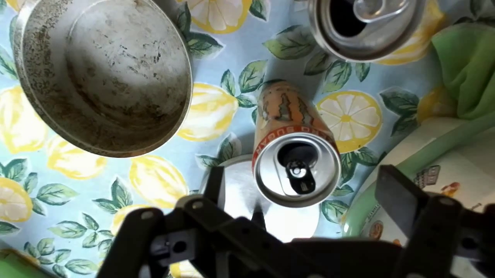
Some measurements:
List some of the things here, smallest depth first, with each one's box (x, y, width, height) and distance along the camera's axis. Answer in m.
1. silver soda can: [307, 0, 119, 62], 0.143 m
2. silver soda can: [252, 81, 89, 127], 0.175 m
3. green object: [343, 111, 152, 126], 0.272 m
4. green cloth: [432, 23, 63, 96], 0.272 m
5. round metal pan: [14, 0, 179, 157], 0.313 m

